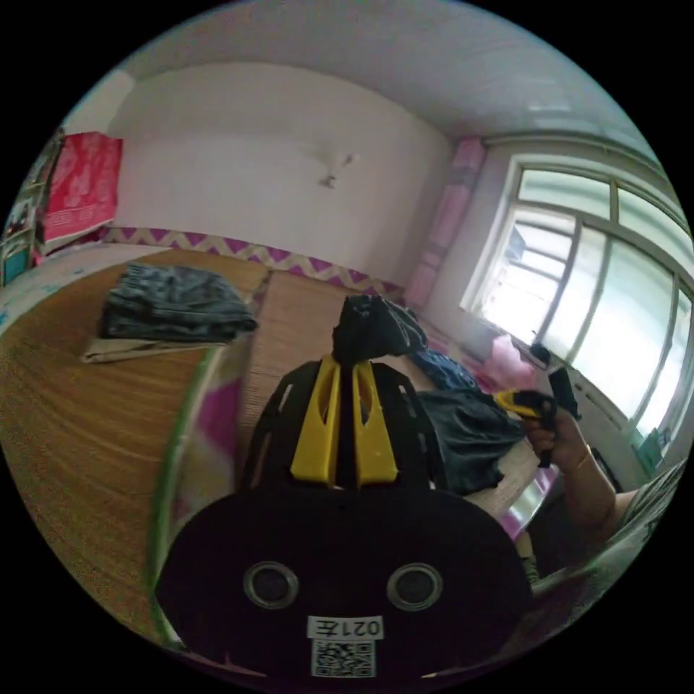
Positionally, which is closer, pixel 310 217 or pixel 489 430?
pixel 489 430

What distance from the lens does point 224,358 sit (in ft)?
1.927

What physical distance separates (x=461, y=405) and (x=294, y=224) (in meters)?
2.322

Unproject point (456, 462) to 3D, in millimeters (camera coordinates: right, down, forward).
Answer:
(313, 320, 513)

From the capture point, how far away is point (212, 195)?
1460mm

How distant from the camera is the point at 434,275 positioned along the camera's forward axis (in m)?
2.405

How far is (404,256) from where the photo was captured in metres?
2.579

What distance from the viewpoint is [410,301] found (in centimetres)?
262.0

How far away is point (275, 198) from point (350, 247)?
106.2cm

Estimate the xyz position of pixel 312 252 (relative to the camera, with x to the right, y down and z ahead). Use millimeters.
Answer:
(-454, -1194, 2218)

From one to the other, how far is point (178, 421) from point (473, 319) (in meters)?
2.467

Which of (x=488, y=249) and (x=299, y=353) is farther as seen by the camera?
(x=488, y=249)

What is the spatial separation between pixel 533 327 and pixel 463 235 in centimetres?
136.0

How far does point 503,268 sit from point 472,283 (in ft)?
1.806

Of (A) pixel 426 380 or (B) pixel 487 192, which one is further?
(B) pixel 487 192

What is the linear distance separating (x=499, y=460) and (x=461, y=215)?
2.672 metres

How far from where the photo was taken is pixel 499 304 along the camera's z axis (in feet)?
6.485

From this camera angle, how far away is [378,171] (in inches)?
73.12

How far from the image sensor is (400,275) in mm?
2726

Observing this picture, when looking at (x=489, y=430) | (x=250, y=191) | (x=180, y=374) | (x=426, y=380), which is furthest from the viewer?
(x=250, y=191)

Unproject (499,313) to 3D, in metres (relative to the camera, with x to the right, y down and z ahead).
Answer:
(1.708, -0.471, 1.964)

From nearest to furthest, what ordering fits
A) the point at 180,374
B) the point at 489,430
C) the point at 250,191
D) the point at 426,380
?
the point at 180,374, the point at 489,430, the point at 426,380, the point at 250,191

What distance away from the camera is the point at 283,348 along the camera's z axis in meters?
0.757
